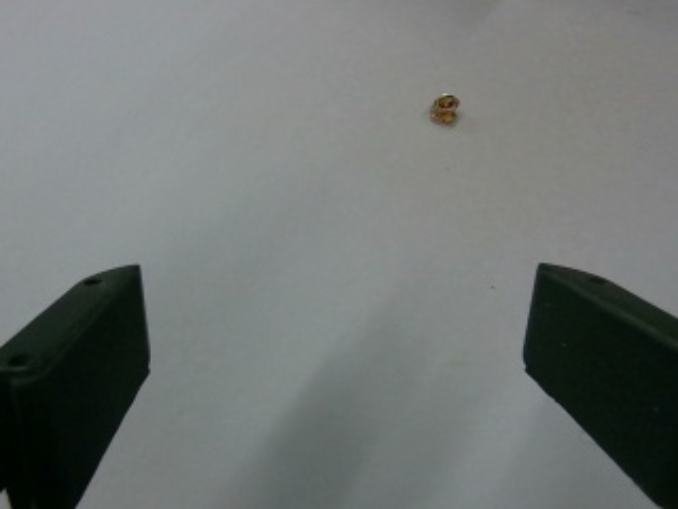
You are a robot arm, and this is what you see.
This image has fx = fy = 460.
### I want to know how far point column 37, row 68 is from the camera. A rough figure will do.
25 cm

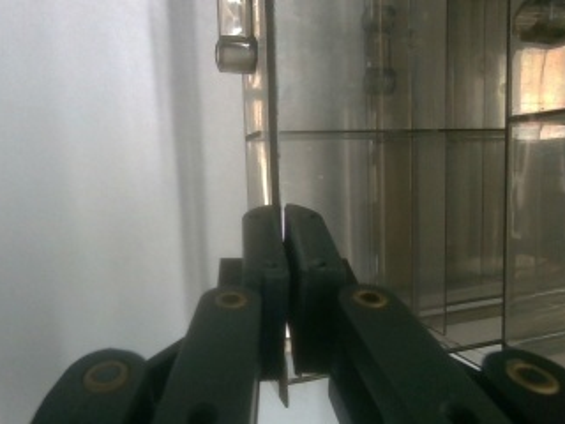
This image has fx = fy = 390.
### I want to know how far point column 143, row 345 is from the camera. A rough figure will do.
16 cm

